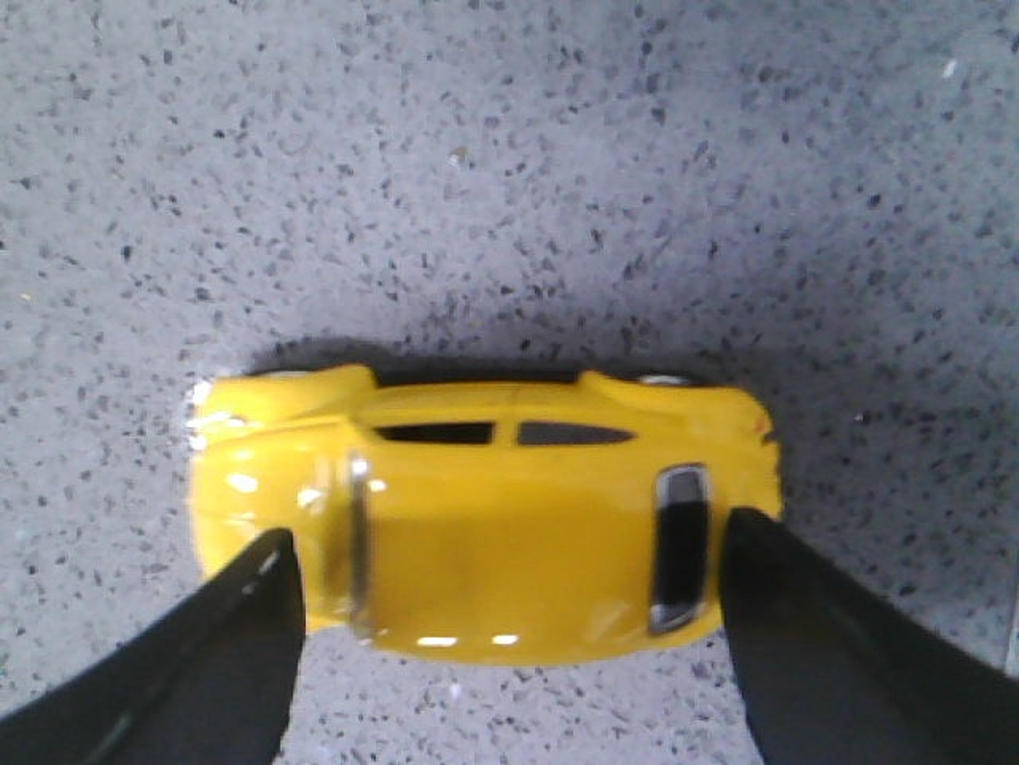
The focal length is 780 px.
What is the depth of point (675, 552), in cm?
11.7
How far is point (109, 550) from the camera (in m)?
0.163
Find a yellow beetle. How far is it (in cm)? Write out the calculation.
Position in the image: (475, 521)
Endpoints: (479, 661), (487, 382)
Apparent span = sqrt((487 - 479)^2 + (661 - 382)^2) = 279 px
Actual span ≈ 4.3 cm
Depth = focal length * actual span / apparent span = 780 * 4.3 / 279 = 12.0 cm
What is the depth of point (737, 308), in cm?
14.6
